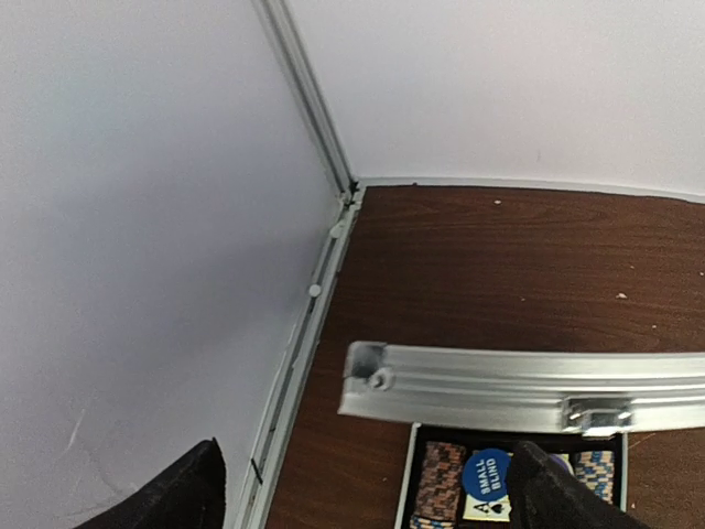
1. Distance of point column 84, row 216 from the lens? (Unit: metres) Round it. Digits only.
0.21
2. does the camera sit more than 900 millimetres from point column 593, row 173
nope
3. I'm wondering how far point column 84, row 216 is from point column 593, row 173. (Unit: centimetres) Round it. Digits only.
60
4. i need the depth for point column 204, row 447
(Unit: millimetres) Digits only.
85
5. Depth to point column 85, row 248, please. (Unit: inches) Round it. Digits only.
8
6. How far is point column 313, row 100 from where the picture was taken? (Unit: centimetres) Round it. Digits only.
48
